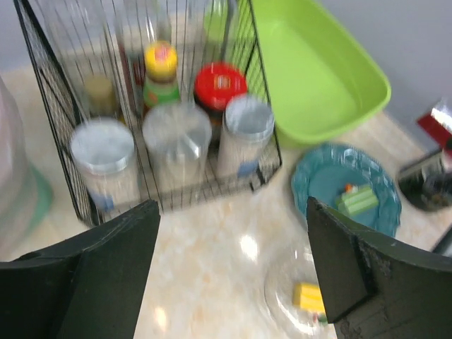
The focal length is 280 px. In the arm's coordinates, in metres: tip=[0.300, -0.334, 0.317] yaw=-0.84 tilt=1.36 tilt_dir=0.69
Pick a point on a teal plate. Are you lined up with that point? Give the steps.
Teal plate: pixel (333, 165)
Going straight down, the gripper lands at: (197, 275)
Error right in the image ~ 0.240 m
Error up in the image ~ 0.199 m
Image right, in the arm's axes = (cos(yaw), sin(yaw)) = (cos(-0.84), sin(-0.84)) = (0.667, -0.745)
Image up, in the arm's axes = (-sin(yaw), cos(yaw)) = (0.745, 0.667)
Move = error right * image right + error up * image up = 0.240 * (0.667, -0.745) + 0.199 * (0.745, 0.667) = (0.308, -0.046) m
Target = tip + move = (0.300, -0.334) + (0.308, -0.046) = (0.608, -0.380) m
Length of the move = sqrt(0.308**2 + (-0.046)**2) = 0.311 m
Lined up (within 0.02 m)? 0.311 >= 0.02, so no
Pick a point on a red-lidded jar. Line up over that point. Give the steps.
Red-lidded jar: pixel (219, 82)
Going straight down, the gripper lands at: (197, 275)
Error right in the image ~ 0.003 m
Error up in the image ~ 0.201 m
Image right, in the arm's axes = (cos(yaw), sin(yaw)) = (cos(-0.84), sin(-0.84)) = (0.667, -0.745)
Image up, in the arm's axes = (-sin(yaw), cos(yaw)) = (0.745, 0.667)
Move = error right * image right + error up * image up = 0.003 * (0.667, -0.745) + 0.201 * (0.745, 0.667) = (0.152, 0.132) m
Target = tip + move = (0.300, -0.334) + (0.152, 0.132) = (0.452, -0.202) m
Length of the move = sqrt(0.152**2 + 0.132**2) = 0.201 m
Lined up already (within 0.02 m)? 0.201 >= 0.02, so no
